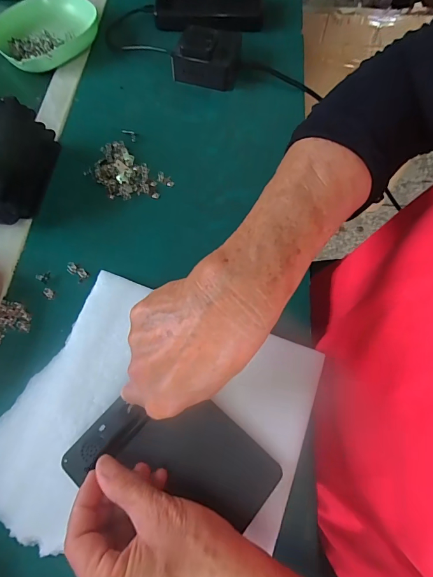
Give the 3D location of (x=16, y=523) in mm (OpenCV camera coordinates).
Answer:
(-150, 176, 263)

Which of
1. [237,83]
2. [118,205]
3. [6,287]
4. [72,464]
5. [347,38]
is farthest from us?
[347,38]

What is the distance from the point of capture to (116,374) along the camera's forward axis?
0.310m

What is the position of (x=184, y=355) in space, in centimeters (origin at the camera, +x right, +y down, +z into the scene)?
(-1.9, 3.9, 20.8)

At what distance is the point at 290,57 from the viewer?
494 millimetres

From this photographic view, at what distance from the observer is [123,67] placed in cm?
47.5

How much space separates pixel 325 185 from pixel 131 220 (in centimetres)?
23.1

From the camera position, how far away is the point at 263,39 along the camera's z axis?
19.92 inches

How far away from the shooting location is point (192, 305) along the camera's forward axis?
208mm

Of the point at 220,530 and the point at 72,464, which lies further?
the point at 72,464

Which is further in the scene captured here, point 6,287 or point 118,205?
point 118,205

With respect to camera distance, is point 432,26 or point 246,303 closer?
point 246,303

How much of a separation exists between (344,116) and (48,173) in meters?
0.319

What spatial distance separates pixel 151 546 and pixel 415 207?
0.287 meters

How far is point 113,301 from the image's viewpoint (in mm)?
334

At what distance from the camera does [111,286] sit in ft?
1.118

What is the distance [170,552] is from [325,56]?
946 millimetres

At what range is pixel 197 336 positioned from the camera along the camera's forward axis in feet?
0.671

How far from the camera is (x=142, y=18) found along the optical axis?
0.504 metres

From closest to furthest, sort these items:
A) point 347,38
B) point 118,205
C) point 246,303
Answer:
point 246,303 < point 118,205 < point 347,38

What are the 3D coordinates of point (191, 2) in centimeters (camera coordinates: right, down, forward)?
(-3.6, -40.2, 49.7)

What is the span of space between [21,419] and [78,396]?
48 millimetres

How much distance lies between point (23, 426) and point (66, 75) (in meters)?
0.437
